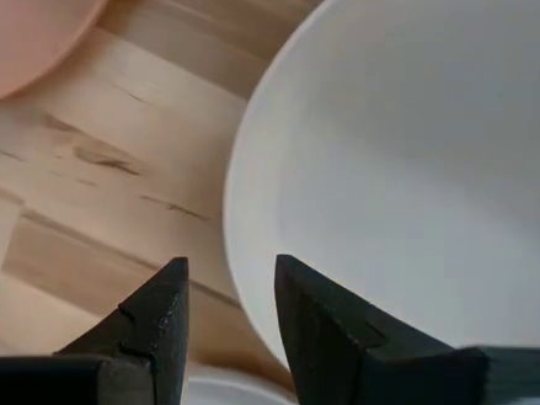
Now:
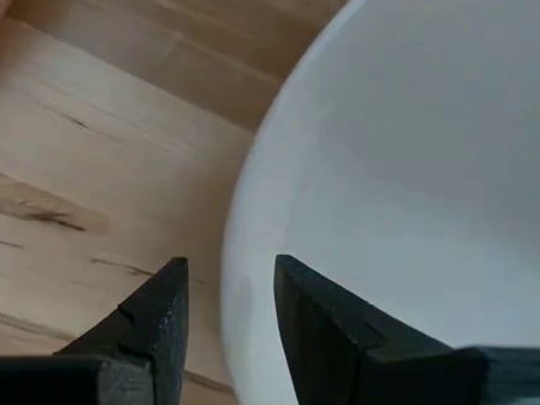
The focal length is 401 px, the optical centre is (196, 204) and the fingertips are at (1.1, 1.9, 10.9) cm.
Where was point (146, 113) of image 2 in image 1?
[184, 92]
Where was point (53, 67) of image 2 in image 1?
[123, 59]
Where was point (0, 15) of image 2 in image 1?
[92, 25]
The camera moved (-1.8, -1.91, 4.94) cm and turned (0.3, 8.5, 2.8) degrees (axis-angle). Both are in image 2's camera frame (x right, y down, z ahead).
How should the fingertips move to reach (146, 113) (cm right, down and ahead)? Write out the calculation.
Same point in image 1: (184, 92)
Lens distortion: small
Corrected for the turn = (184, 92) rotated by (-0.3, -8.5, -2.8) degrees = (118, 95)
Parallax in x = 118 − 146 = -28 px
Pixels from centre = 118 − 196 = -78 px
Depth = (focal length × move right − pixels from centre × move ahead) ÷ parallax = (401 × (-1.8) − (-78) × 4.94) ÷ (-28) = (-721.8 − (-385.32)) ÷ (-28) = -336.48 ÷ (-28) = 12.0 cm
Right of the camera = (x − centre x) × depth ÷ focal length = (146 − 196) × 12.0 ÷ 401 = -1.5 cm
Down from the camera = (y − centre y) × depth ÷ focal length = (113 − 204) × 12.0 ÷ 401 = -2.7 cm
From the fingertips = (right, down, depth) − fingertips = (-1.5, -2.7, 12.0) − (1.1, 1.9, 10.9) = (-2.6, -4.6, 1.1) cm
Between the fingers? no
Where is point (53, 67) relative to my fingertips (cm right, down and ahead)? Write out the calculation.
Same point in image 1: (123, 59)
Lens distortion: small
Corrected for the turn = (123, 59) rotated by (-0.3, -8.5, -2.8) degrees = (52, 61)
Parallax in y = 61 − 67 = -6 px, too small to triangulate
Depth ≈ 11.6 cm
Right of the camera = (x − centre x) × depth ÷ focal length = (53 − 196) × 11.6 ÷ 401 = -4.1 cm
Down from the camera = (y − centre y) × depth ÷ focal length = (67 − 204) × 11.6 ÷ 401 = -4.0 cm
From the fingertips = (right, down, depth) − fingertips = (-4.1, -4.0, 11.6) − (1.1, 1.9, 10.9) = (-5.2, -5.9, 0.7) cm
Between the fingers? no
